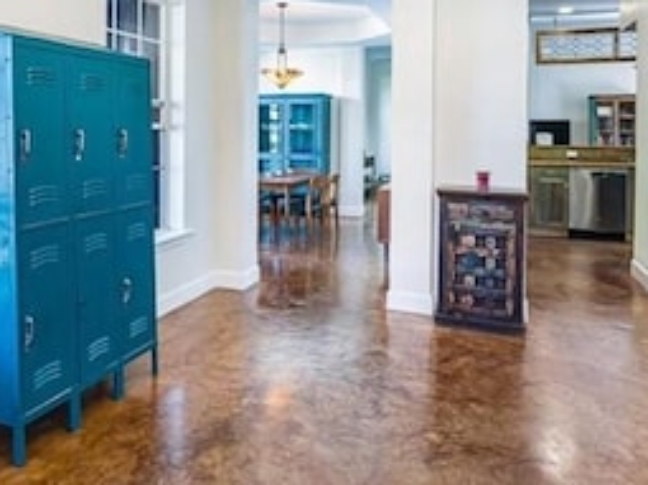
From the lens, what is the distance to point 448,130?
5.21m

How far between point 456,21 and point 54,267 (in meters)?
3.60

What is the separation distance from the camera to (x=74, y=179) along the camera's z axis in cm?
295

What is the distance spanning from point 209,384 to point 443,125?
277 cm

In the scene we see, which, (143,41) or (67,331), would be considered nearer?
(67,331)

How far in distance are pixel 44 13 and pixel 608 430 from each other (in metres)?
3.54

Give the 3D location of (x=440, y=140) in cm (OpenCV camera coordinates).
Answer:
(89, -84, 523)

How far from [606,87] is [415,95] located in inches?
237

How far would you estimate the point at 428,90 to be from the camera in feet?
16.2

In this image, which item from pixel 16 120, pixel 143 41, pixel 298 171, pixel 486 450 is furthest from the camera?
pixel 298 171

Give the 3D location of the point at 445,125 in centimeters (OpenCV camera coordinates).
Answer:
(93, -96, 520)

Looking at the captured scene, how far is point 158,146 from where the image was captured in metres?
4.91

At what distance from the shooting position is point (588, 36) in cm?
916

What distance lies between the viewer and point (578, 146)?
9.43 m

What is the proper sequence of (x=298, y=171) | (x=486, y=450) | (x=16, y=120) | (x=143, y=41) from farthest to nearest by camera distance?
(x=298, y=171), (x=143, y=41), (x=486, y=450), (x=16, y=120)

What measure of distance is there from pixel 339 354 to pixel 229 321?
962 mm

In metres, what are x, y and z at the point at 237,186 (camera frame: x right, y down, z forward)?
(-0.77, -0.51, 5.55)

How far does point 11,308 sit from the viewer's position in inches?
106

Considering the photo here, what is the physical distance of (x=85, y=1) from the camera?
143 inches

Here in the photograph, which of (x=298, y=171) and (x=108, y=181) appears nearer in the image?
(x=108, y=181)

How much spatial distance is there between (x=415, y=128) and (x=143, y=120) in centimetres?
230

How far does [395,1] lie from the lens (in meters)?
4.96
